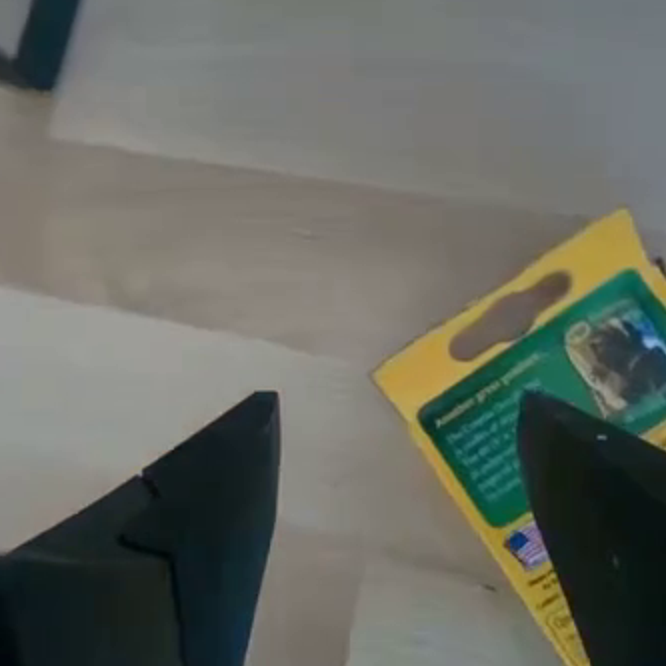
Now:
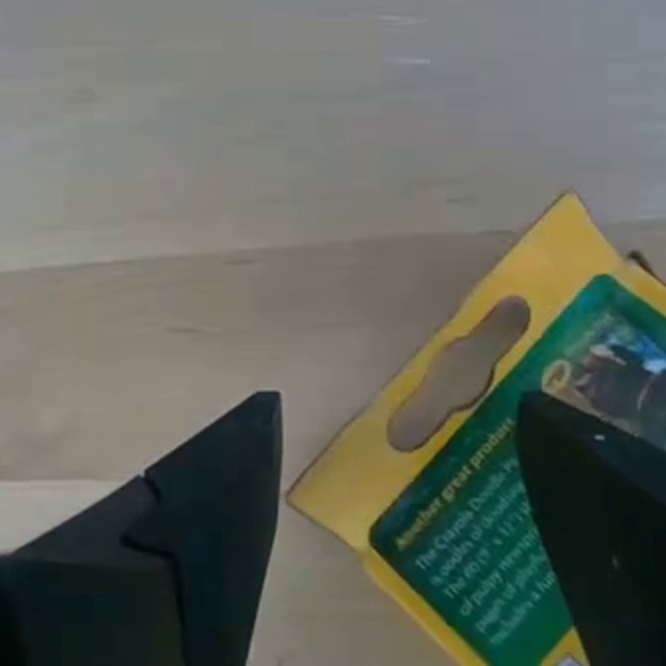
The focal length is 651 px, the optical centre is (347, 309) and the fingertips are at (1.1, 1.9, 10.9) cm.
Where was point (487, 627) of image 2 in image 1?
[485, 488]
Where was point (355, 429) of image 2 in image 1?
[427, 338]
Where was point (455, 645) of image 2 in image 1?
[460, 495]
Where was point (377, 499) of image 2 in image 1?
[430, 388]
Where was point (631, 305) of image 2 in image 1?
[645, 295]
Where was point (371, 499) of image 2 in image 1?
[426, 387]
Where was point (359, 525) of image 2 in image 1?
[413, 403]
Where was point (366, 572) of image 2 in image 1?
[410, 435]
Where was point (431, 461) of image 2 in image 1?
[474, 371]
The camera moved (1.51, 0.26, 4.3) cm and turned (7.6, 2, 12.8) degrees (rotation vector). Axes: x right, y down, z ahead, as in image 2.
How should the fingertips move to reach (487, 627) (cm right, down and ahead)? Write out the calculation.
Match in image 1: (485, 488)
Lens distortion: small
Corrected for the turn = (485, 488) rotated by (-7.6, -2, -12.8) degrees = (514, 548)
Parallax in y = 548 − 627 = -79 px
Pixels from centre = 548 − 309 = 239 px
Depth = (focal length × move down − pixels from centre × move ahead) / parallax = (651 × 0.26 − 239 × 4.3) / (-79) = (169.26 − 1027.7) / (-79) = -858.44 / (-79) = 10.9 cm
Right of the camera = (x − centre x) × depth / focal length = (487 − 347) × 10.9 / 651 = 2.3 cm
Down from the camera = (y − centre y) × depth / focal length = (627 − 309) × 10.9 / 651 = 5.3 cm
From the fingertips = (right, down, depth) − fingertips = (2.3, 5.3, 10.9) − (1.1, 1.9, 10.9) = (1.2, 3.4, 0.0) cm
Would the fingertips close on that exact spot? no
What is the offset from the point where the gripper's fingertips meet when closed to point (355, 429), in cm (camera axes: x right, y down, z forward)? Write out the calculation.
Match in image 1: (427, 338)
Lens distortion: small
Corrected for the turn = (427, 338) rotated by (-7.6, -2, -12.8) degrees = (419, 408)
Parallax in x = 419 − 355 = 64 px
Pixels from centre = 419 − 347 = 72 px
Depth = (focal length × move right − pixels from centre × move ahead) / parallax = (651 × 1.51 − 72 × 4.3) / 64 = (983.01 − 309.6) / 64 = 673.41 / 64 = 10.5 cm
Right of the camera = (x − centre x) × depth / focal length = (355 − 347) × 10.5 / 651 = 0.1 cm
Down from the camera = (y − centre y) × depth / focal length = (429 − 309) × 10.5 / 651 = 1.9 cm
From the fingertips = (right, down, depth) − fingertips = (0.1, 1.9, 10.5) − (1.1, 1.9, 10.9) = (-1.0, 0.0, -0.4) cm
Would the fingertips close on that exact spot? yes
